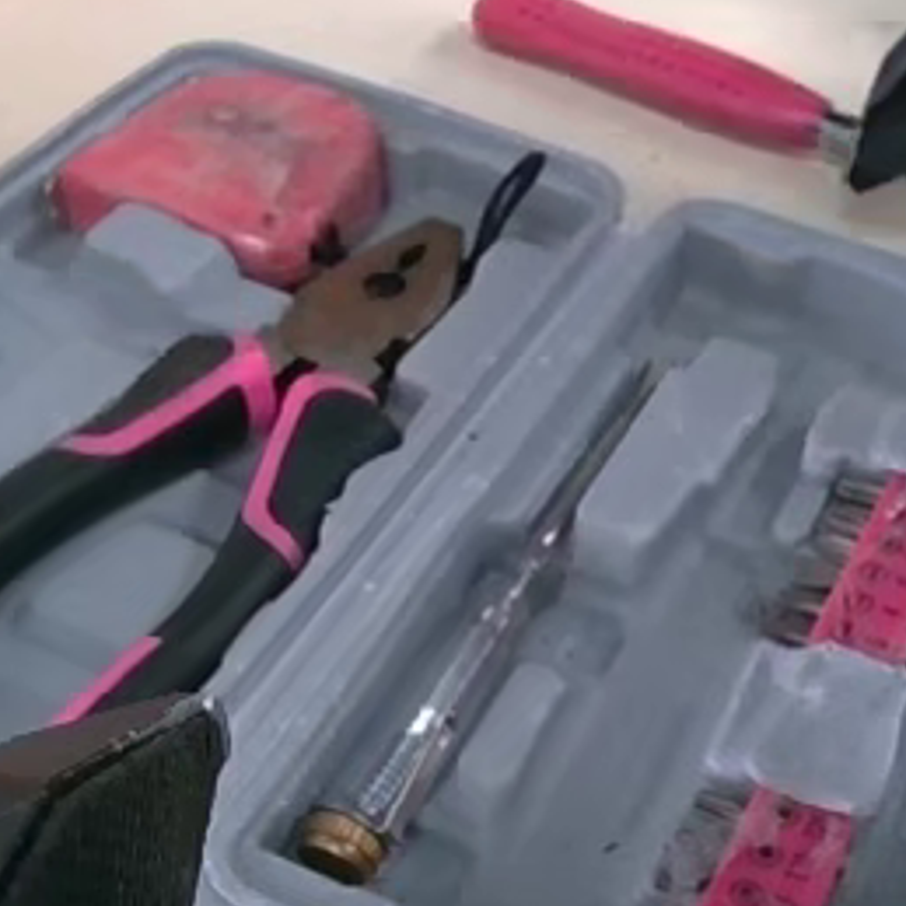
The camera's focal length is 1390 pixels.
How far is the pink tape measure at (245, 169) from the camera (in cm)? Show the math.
True span ≈ 6.3 cm
Opposite edges: (105, 129), (384, 209)
Apparent span = √((384 − 105)² + (209 − 129)²) = 290 px
Distance = focal length × true span / apparent span = 1390 × 6.3 / 290 = 30.2 cm
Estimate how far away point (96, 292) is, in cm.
28.4
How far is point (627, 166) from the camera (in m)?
0.346
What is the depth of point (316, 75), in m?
0.321
